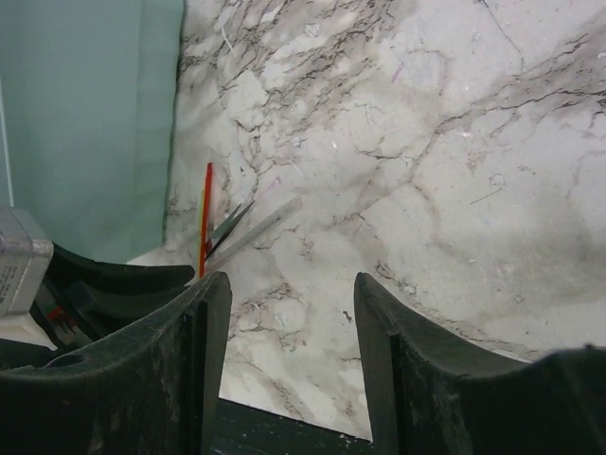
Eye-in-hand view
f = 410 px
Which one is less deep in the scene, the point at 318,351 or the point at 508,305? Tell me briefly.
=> The point at 508,305 is closer to the camera.
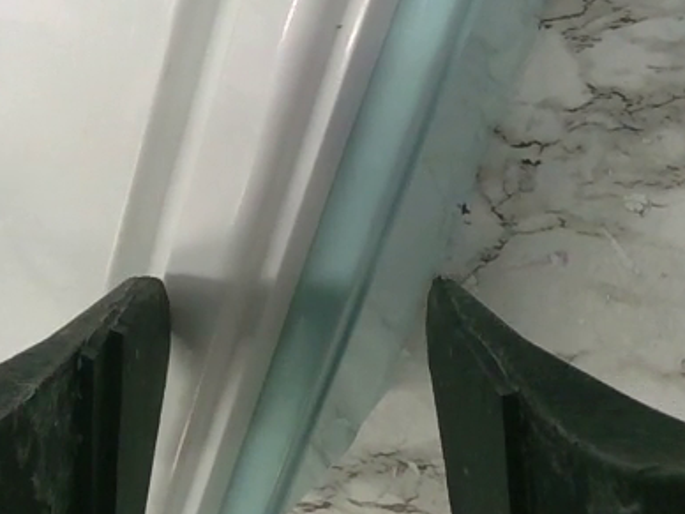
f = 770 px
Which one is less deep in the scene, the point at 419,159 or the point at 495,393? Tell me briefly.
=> The point at 495,393 is closer to the camera.
